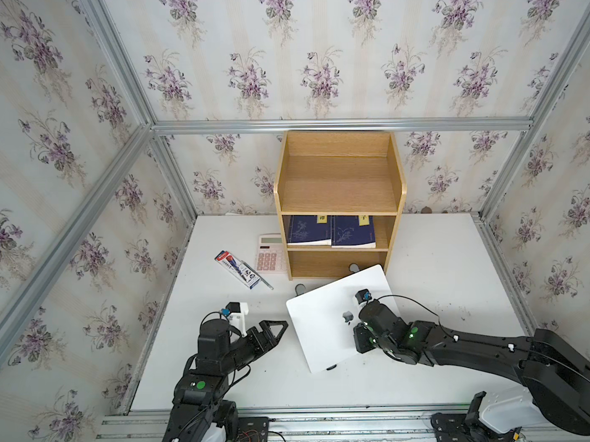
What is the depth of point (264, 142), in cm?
103.6
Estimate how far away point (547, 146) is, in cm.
94.9
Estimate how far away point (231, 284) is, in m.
1.039
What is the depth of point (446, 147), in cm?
107.1
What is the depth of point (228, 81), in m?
0.886
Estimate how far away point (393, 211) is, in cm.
79.3
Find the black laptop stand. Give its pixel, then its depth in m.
(300, 289), 0.870 m
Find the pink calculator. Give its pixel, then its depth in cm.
(270, 258), 106.7 cm
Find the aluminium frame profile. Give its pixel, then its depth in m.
(151, 129), 0.941 m
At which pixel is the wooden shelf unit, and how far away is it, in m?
(340, 195), 0.835 m
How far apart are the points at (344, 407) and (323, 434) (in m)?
0.082
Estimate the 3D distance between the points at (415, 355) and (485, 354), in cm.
14.1
